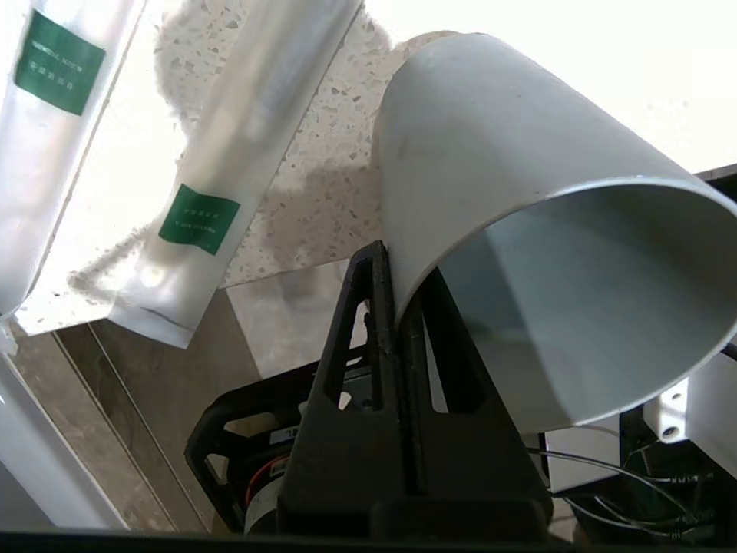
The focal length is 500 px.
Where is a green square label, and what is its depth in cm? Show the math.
Pixel: (60, 62)
Edge pixels: (41, 98), (70, 31)
Span in pixels = sqrt((70 - 41)**2 + (98 - 31)**2) = 73 px
Physical span ~ 2.8 cm
Depth = focal length * physical span / span in pixels = 500 * 2.8 / 73 = 19.2 cm
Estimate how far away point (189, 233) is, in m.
0.23
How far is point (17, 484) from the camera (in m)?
0.65
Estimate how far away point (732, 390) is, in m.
0.27
